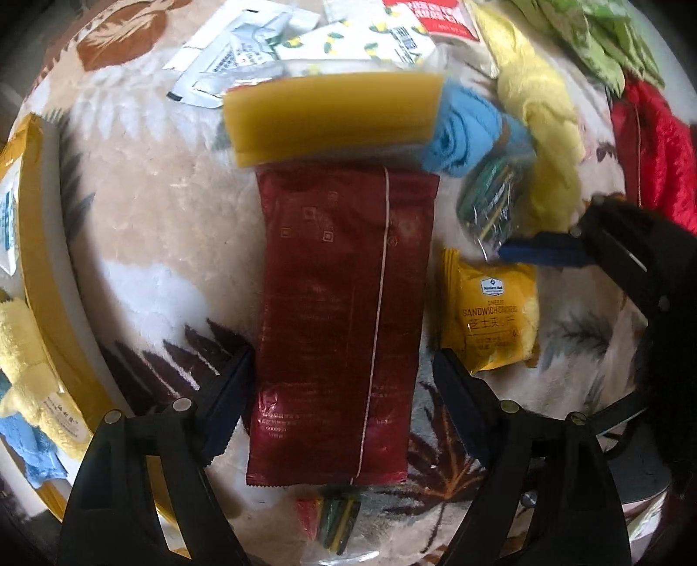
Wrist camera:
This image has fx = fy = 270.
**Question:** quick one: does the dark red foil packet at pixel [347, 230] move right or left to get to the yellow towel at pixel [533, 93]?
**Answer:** Right.

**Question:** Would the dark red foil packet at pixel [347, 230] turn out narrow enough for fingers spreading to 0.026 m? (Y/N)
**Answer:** N.

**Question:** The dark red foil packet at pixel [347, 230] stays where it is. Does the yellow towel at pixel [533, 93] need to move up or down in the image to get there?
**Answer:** Down.

